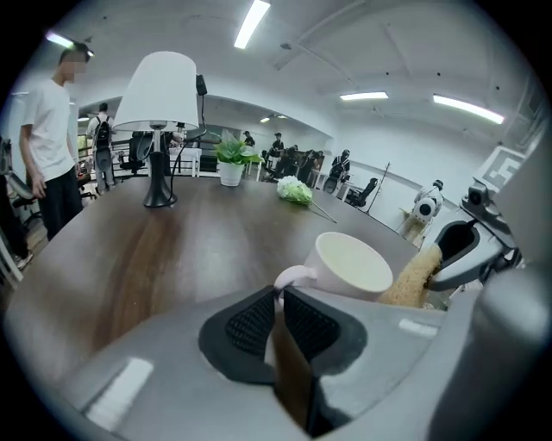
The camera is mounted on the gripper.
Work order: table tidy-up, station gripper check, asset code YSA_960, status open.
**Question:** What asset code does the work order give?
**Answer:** The work order gives the asset code YSA_960.

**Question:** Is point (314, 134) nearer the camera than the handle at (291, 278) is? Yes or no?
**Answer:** No

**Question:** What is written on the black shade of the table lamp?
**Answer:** The lamp's shade is white, not black, and no writing can be seen on it.

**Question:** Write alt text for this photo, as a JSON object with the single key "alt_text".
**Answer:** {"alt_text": "Fisheye view of a robot gripper at a dark wooden table with a mug, a lamp, a potted plant and a white flower, with people in the room behind."}

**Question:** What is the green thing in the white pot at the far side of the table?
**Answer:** A leafy plant

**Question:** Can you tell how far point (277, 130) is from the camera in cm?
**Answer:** The depth is 411 centimeters.

